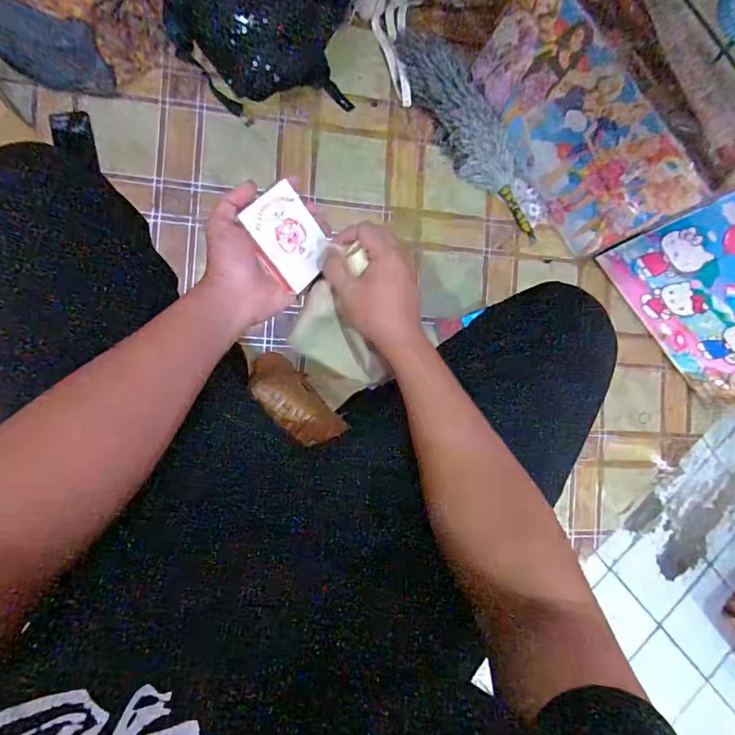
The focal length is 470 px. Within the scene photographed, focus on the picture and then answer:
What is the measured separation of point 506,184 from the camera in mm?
1051

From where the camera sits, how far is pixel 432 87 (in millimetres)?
1024

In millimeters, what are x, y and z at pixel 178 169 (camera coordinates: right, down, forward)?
(-389, -406, 961)

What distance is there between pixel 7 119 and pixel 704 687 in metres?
1.995

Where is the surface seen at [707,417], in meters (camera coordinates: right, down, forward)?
(0.836, 0.124, 1.149)

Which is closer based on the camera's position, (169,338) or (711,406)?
(169,338)

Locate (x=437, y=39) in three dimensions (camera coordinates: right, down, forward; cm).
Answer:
(15.3, -71.6, 102.2)

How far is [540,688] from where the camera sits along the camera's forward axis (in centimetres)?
31.9

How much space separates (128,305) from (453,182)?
0.799 meters

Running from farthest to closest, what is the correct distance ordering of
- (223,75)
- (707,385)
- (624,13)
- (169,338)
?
1. (707,385)
2. (223,75)
3. (624,13)
4. (169,338)

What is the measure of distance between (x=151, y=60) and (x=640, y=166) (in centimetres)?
97.0

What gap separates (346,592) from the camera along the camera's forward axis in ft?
1.310

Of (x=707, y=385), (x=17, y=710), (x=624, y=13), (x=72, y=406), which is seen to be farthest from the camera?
(x=707, y=385)

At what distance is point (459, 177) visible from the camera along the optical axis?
1.053 metres

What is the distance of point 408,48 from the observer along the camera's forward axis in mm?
1030

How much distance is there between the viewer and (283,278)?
0.449 metres

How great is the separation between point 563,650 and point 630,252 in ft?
3.108

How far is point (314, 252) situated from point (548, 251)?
0.813 metres

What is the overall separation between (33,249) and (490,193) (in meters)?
0.908

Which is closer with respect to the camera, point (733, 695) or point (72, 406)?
point (72, 406)

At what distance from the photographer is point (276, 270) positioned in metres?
0.443

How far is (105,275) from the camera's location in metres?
0.472
